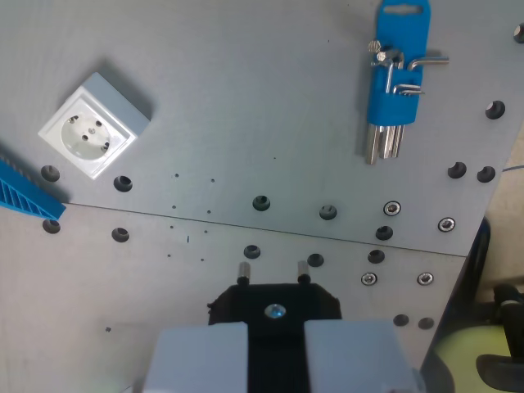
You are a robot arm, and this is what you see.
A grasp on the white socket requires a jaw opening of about 7.3 centimeters.
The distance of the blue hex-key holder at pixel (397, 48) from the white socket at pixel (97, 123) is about 26.3 centimeters.
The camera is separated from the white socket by 43.6 centimeters.
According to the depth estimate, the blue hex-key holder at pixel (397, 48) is 43.0 centimeters from the camera.
